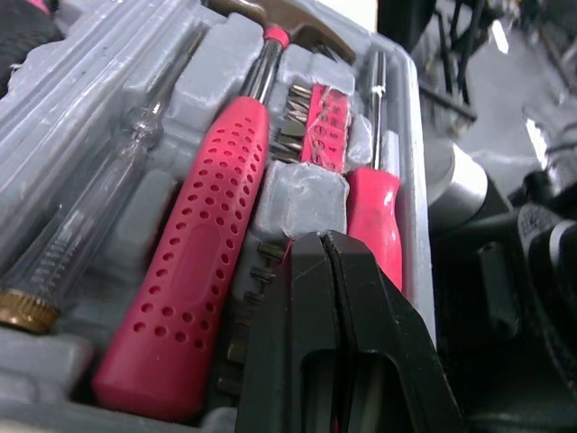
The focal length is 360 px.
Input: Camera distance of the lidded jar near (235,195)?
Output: I don't see a lidded jar.
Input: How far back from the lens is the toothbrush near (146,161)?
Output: No toothbrush in view, so I can't say.
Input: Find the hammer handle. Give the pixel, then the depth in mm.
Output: (195,271), 89 mm
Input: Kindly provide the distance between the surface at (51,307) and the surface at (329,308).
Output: About 60 mm
